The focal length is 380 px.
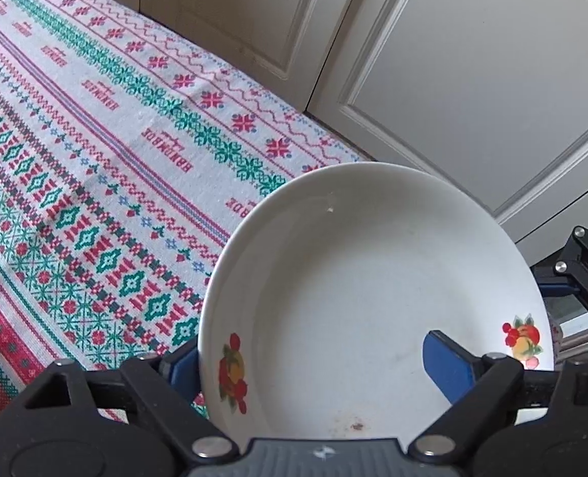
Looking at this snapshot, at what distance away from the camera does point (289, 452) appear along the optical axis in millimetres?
59

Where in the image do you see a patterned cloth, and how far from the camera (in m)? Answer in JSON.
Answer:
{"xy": [74, 169], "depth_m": 0.191}

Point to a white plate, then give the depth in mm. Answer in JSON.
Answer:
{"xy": [369, 291], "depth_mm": 172}

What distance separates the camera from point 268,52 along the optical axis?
818mm

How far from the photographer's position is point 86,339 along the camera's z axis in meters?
0.155

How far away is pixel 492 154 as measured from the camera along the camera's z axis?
0.676m

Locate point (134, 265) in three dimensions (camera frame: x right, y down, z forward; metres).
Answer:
(-0.080, 0.013, 0.178)

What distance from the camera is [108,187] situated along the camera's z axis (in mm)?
192

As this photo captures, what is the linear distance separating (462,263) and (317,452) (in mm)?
153

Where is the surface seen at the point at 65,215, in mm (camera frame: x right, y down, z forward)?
(-123, -13, 178)

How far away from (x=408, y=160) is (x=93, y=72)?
706mm

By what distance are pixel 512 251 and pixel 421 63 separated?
0.580 meters

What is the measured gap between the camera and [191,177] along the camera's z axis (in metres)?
0.207

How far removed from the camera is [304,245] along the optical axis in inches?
6.57

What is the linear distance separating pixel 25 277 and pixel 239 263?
11.8 cm

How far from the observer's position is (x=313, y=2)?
654 mm

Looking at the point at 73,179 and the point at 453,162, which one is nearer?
the point at 73,179

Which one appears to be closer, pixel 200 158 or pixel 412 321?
pixel 412 321

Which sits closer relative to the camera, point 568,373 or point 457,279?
point 568,373
